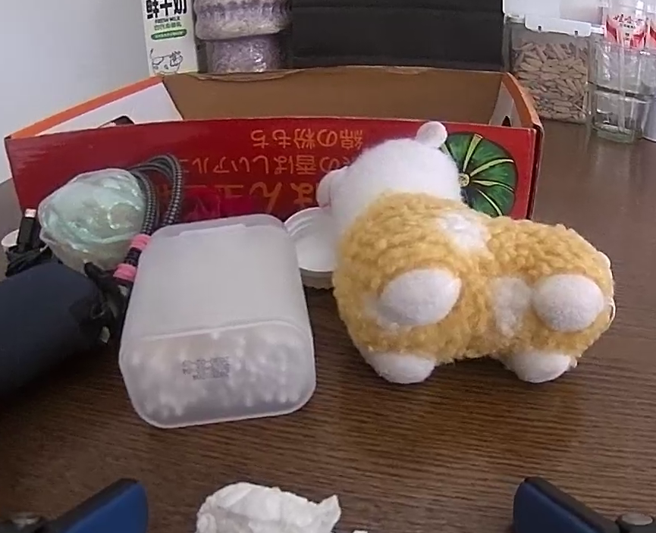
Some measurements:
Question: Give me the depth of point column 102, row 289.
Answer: 23.5 centimetres

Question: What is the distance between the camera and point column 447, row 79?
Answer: 46.7 centimetres

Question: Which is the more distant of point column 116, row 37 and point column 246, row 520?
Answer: Point column 116, row 37

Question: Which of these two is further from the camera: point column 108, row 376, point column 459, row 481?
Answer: Point column 108, row 376

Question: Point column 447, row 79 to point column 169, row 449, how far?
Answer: 39.9 centimetres

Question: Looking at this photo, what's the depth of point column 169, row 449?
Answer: 17.8 centimetres

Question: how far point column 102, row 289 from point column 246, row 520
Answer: 14.5 centimetres

